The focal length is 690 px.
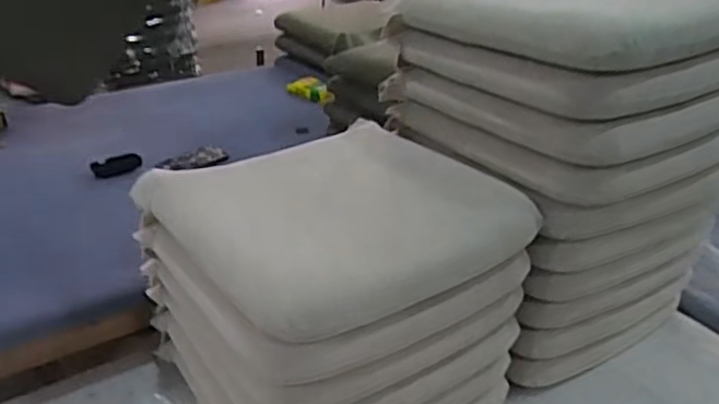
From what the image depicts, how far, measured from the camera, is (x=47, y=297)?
114.4 cm

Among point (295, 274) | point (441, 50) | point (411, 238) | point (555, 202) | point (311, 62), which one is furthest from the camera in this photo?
point (311, 62)

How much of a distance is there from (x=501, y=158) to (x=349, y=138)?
0.259 metres

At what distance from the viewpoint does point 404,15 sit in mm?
1102

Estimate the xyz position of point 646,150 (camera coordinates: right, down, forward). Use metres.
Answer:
(0.392, -0.071, 0.954)

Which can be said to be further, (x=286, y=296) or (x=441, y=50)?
(x=441, y=50)

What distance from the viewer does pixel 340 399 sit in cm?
86.9

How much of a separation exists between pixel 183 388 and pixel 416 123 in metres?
0.587

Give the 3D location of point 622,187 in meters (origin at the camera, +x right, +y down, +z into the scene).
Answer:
(0.369, -0.020, 0.978)

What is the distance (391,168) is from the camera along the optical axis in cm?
102.0

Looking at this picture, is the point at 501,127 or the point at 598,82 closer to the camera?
the point at 598,82

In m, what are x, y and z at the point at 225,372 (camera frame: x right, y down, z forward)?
(-0.181, 0.231, 0.913)

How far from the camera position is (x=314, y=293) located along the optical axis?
2.428ft

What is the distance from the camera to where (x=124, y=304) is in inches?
45.99

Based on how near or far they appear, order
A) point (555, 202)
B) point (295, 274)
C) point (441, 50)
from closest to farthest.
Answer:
1. point (295, 274)
2. point (555, 202)
3. point (441, 50)

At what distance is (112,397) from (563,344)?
0.740 meters

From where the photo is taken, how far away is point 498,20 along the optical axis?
958 mm

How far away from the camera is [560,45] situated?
88.0 cm

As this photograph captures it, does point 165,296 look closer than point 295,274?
No

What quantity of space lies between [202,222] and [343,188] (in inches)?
8.00

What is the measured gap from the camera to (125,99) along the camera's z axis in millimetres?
1839

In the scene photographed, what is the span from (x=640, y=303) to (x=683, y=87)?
1.372 ft

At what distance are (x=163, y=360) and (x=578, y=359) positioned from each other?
27.73 inches
